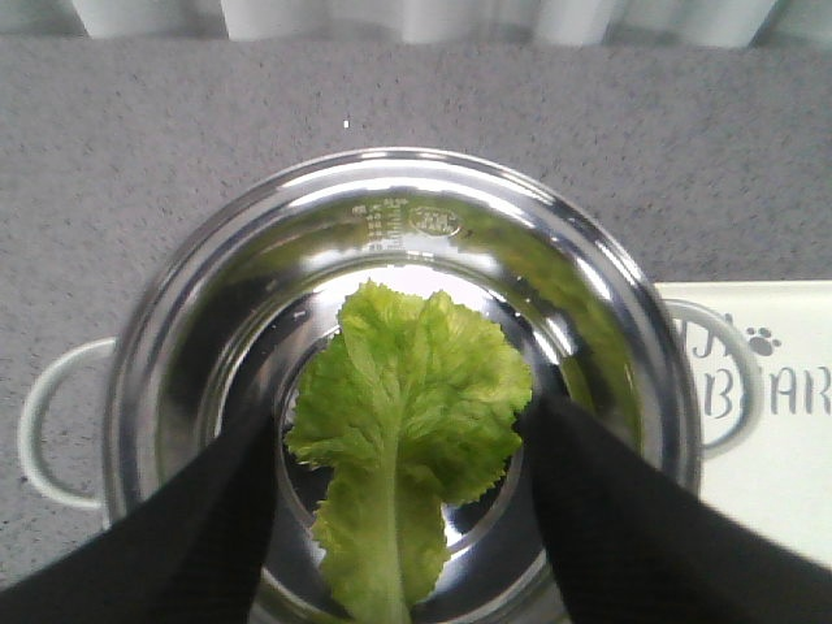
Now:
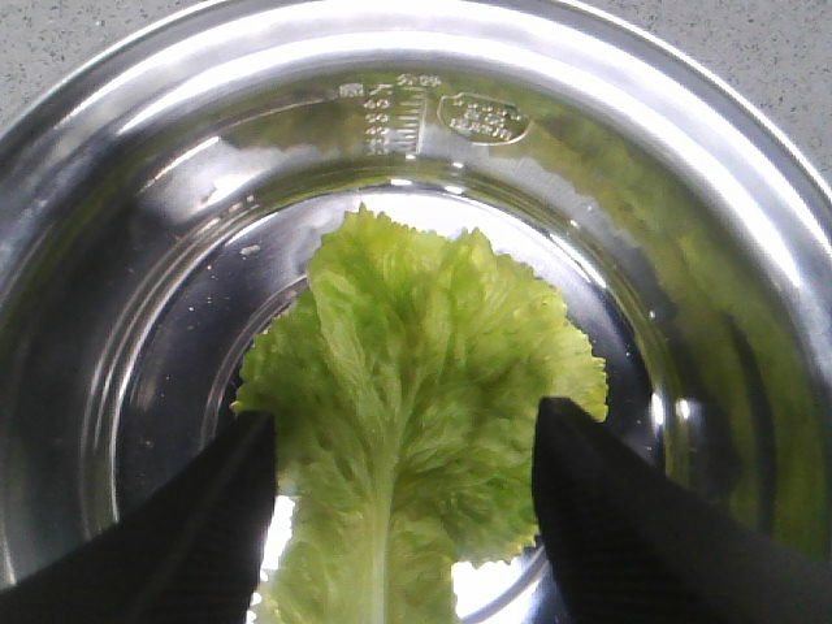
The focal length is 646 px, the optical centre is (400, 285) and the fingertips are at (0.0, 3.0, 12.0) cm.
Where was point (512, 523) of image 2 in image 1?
[478, 474]
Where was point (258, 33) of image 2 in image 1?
[306, 184]
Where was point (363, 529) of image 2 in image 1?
[380, 474]
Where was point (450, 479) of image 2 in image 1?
[435, 445]
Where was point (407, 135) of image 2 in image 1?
[394, 235]
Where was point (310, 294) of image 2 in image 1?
[339, 336]
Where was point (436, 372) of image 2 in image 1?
[421, 377]
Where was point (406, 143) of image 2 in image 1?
[394, 240]
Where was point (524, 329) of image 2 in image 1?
[477, 349]
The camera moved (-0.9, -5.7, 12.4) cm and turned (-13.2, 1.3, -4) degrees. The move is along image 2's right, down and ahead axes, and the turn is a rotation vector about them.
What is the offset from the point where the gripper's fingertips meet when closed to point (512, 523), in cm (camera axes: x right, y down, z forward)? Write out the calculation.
In image 1: (478, 474)
Lens distortion: small
With the camera's turn undone = (478, 474) rotated by (13.2, -1.3, 4) degrees = (453, 324)
Parallax in y = 324 - 523 = -199 px
Pixels from centre = 324 - 285 = 39 px
Depth = (focal length × move down - pixels from centre × move ahead) / parallax = (646 × (-5.7) - 39 × 12.4) / (-199) = (-3682.2 - 483.6) / (-199) = -4165.8 / (-199) = 20.9 cm
Right of the camera = (x - centre x) × depth / focal length = (512 - 400) × 20.9 / 646 = 3.6 cm
Down from the camera = (y - centre y) × depth / focal length = (523 - 285) × 20.9 / 646 = 7.7 cm
Offset = (right, down, depth) - fingertips = (3.6, 7.7, 20.9) - (0.0, 3.0, 12.0) = (3.6, 4.7, 8.9) cm
Between the fingers? no
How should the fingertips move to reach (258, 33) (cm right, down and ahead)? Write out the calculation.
In image 1: (306, 184)
Lens distortion: small
With the camera's turn undone = (306, 184) rotated by (13.2, -1.3, 4) degrees = (297, 15)
Parallax in x = 297 - 258 = 39 px
Pixels from centre = 297 - 400 = -103 px
Depth = (focal length × move right - pixels from centre × move ahead) / parallax = (646 × (-0.9) - (-103) × 12.4) / 39 = (-581.4 - (-1277.2)) / 39 = 695.8 / 39 = 17.8 cm
Right of the camera = (x - centre x) × depth / focal length = (258 - 400) × 17.8 / 646 = -3.9 cm
Down from the camera = (y - centre y) × depth / focal length = (33 - 285) × 17.8 / 646 = -6.9 cm
Offset = (right, down, depth) - fingertips = (-3.9, -6.9, 17.8) - (0.0, 3.0, 12.0) = (-3.9, -9.9, 5.8) cm
Between the fingers? no
